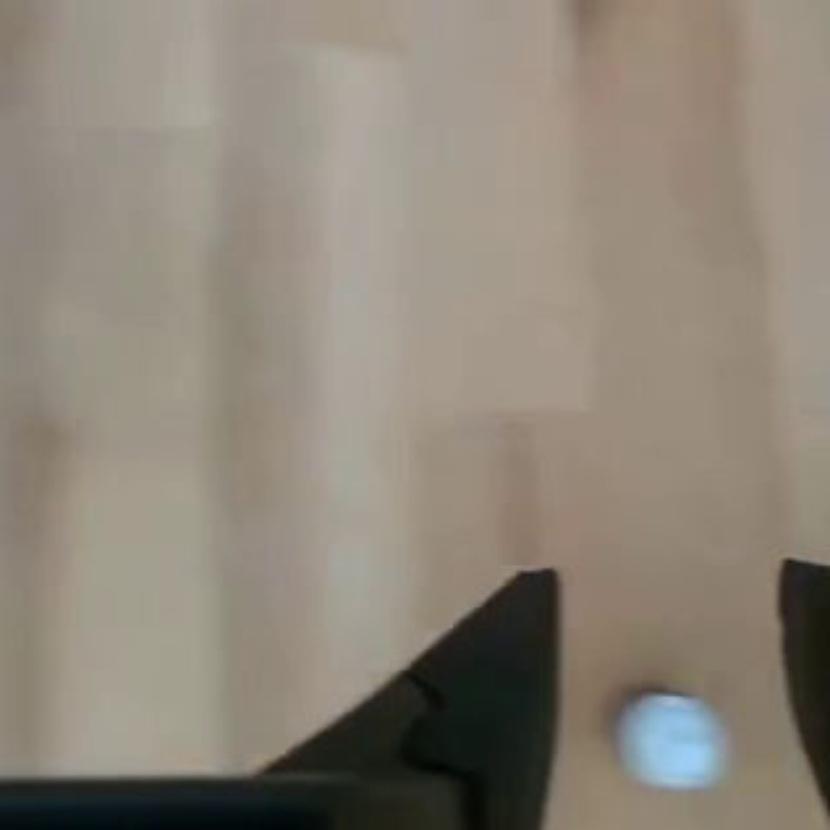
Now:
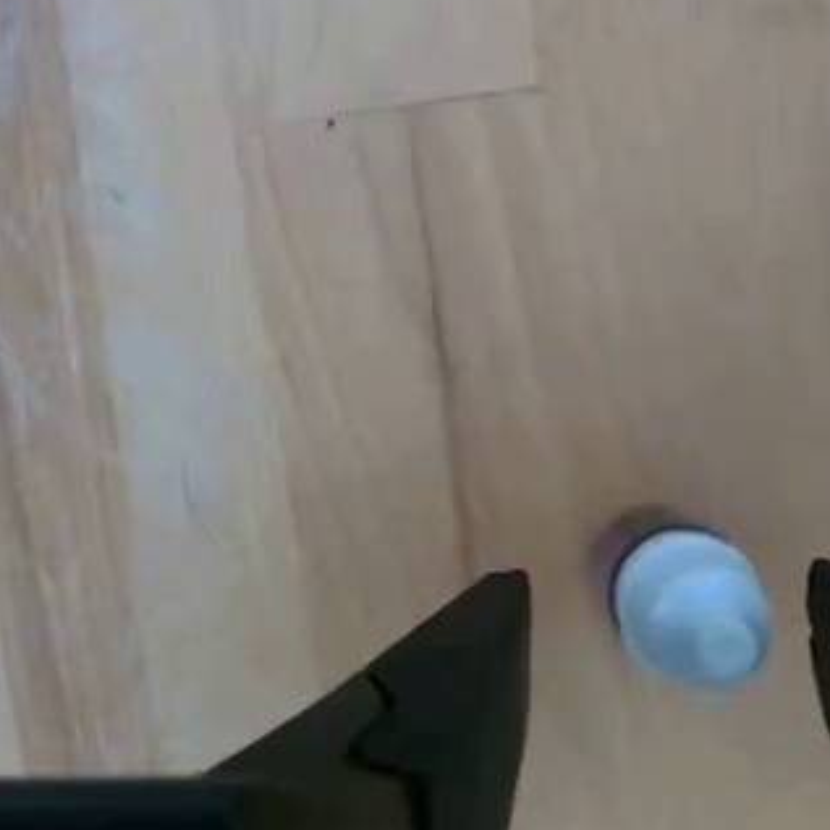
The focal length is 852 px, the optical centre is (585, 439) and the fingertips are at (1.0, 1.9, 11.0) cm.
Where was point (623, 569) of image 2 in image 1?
[630, 712]
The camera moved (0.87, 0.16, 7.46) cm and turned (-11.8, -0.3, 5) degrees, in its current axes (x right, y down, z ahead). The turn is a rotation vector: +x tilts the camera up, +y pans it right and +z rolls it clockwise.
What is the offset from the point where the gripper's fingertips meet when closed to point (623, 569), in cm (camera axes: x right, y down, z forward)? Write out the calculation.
Match in image 1: (630, 712)
Lens distortion: small
Without the rotation = (630, 712) rotated by (11.8, 0.3, -5) degrees = (648, 523)
Parallax in y = 523 - 569 = -46 px
Pixels from centre = 523 - 439 = 84 px
Depth = (focal length * move down - pixels from centre * move ahead) / parallax = (852 * 0.16 - 84 * 7.46) / (-46) = (136.32 - 626.64) / (-46) = -490.32 / (-46) = 10.7 cm
Right of the camera = (x - centre x) * depth / focal length = (623 - 585) * 10.7 / 852 = 0.5 cm
Down from the camera = (y - centre y) * depth / focal length = (569 - 439) * 10.7 / 852 = 1.6 cm
From the fingertips = (right, down, depth) - fingertips = (0.5, 1.6, 10.7) - (1.0, 1.9, 11.0) = (-0.5, -0.3, -0.3) cm
Between the fingers? yes
